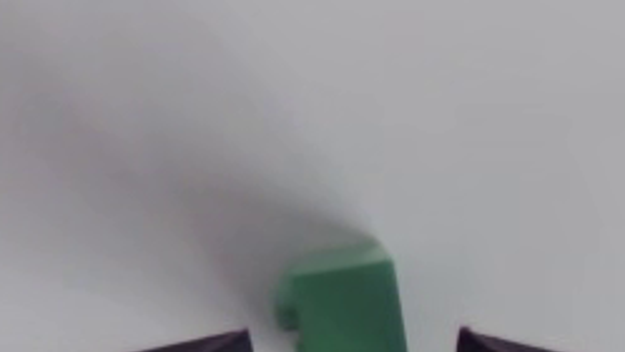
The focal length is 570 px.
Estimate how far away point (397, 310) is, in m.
0.104
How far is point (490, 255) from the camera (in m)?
0.136
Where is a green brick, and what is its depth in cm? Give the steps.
Position in the image: (347, 348)
Edges: (294, 345), (403, 328)
Size in pixels = sqrt((403 - 294)^2 + (345 - 328)^2) = 110 px
Real size ≈ 2.1 cm
Depth = focal length * real size / size in pixels = 570 * 2.1 / 110 = 10.9 cm
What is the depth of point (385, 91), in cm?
13.4
